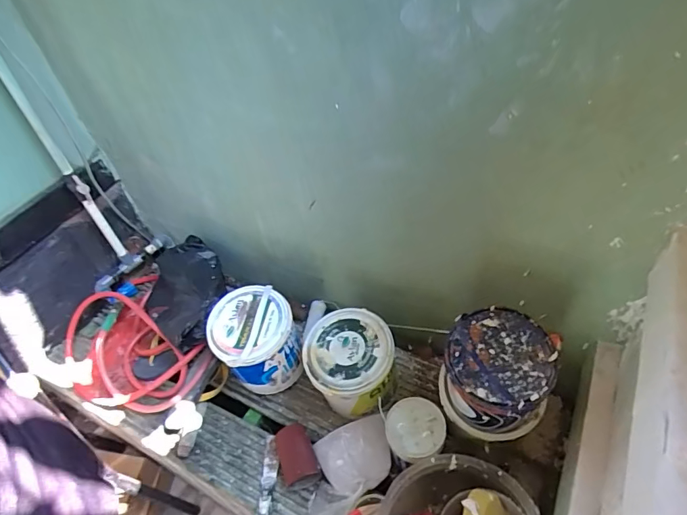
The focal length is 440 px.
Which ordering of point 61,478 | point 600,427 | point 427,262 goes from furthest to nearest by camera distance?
point 427,262 → point 600,427 → point 61,478

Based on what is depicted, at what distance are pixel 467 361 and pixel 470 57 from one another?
405mm

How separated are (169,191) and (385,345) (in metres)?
0.655

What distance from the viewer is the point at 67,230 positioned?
1.052 m

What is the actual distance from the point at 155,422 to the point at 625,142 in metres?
1.032

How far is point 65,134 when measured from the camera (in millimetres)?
964

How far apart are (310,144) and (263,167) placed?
15.6cm

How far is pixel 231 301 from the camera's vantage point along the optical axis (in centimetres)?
96.0

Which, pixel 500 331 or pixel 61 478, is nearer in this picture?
pixel 61 478

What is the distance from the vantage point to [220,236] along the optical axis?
112.8 centimetres

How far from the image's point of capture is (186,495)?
4.486ft

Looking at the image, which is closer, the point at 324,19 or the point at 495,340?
the point at 324,19

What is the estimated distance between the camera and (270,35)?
2.001 ft

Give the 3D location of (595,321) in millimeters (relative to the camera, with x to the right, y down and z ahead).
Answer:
(417, 106, 734)

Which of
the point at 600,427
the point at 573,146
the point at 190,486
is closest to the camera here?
the point at 573,146

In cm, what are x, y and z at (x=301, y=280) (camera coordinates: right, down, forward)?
(-10.4, 5.7, 109.0)

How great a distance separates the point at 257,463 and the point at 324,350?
11.88 inches

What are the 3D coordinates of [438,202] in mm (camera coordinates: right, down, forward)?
(153, -89, 716)

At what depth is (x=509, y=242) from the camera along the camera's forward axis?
0.705 m

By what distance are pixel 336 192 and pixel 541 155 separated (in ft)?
1.211

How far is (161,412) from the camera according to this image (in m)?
1.006

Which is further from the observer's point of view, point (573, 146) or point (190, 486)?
point (190, 486)

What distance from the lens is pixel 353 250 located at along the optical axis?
93.8cm
